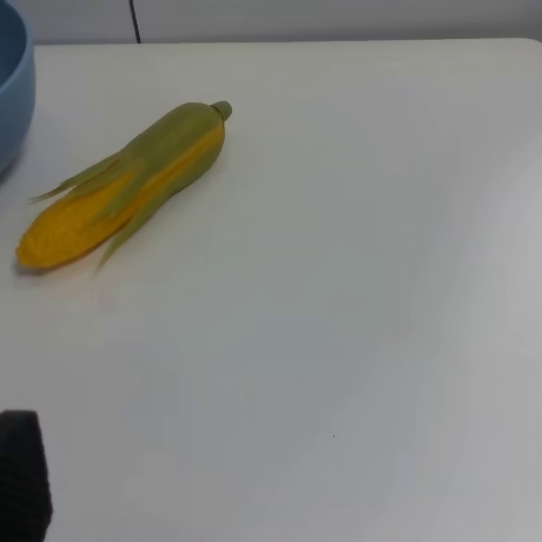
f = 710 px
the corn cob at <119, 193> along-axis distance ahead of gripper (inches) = 14.0
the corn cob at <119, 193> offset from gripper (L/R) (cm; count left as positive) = 13.9
